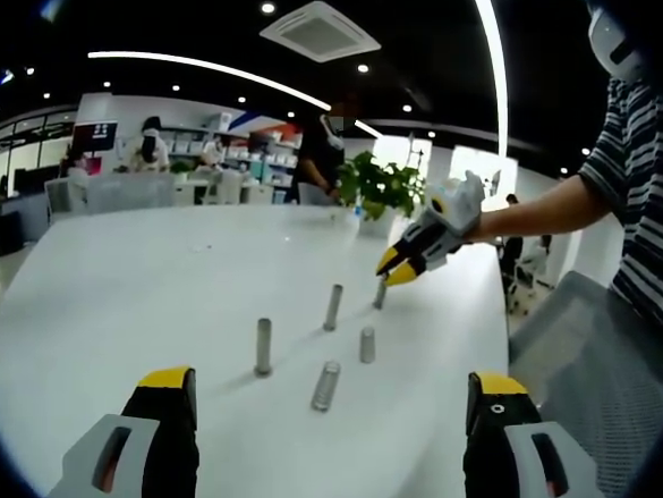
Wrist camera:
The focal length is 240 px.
How far does pixel column 411, row 256 lie from the point of view of this shot? (Unit: centimetres) 35
Report the depth value at pixel column 515, row 168. (Unit: centimetres) 356
From where this photo was taken, how far away is pixel column 234, row 193? (Unit: centimetres) 264
How far is pixel column 317, row 93 from me, looking through this camera? (Unit: centimetres) 420
